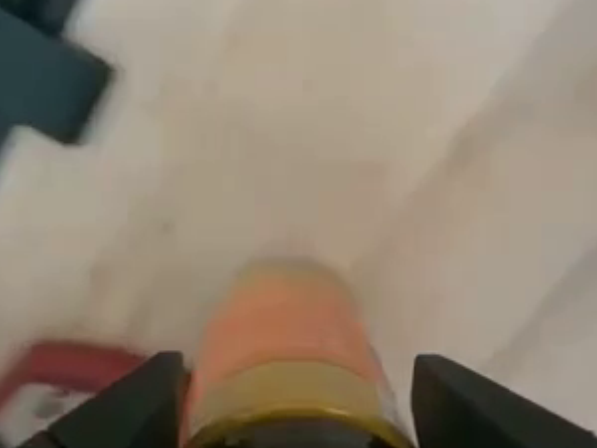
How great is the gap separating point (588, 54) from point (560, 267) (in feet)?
0.18

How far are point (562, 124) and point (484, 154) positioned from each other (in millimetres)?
20

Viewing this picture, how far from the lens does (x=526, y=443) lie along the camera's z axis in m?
0.07

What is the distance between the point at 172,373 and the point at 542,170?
0.12 meters

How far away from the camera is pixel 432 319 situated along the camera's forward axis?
7.26 inches

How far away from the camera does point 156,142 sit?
0.596ft

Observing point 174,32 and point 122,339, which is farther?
point 122,339

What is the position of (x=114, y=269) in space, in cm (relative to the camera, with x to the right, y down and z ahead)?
(-5.6, 1.4, 19.2)

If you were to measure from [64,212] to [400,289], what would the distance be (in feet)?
0.33

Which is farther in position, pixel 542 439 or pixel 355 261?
pixel 355 261

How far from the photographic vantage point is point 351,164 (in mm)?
177

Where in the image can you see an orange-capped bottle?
(281,367)

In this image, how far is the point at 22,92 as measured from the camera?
0.569 ft

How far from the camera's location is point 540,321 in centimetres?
18.1

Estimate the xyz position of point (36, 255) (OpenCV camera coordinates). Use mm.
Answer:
(-81, 10, 194)

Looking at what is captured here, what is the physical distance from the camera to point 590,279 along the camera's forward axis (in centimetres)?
17.7

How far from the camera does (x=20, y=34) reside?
0.553 feet
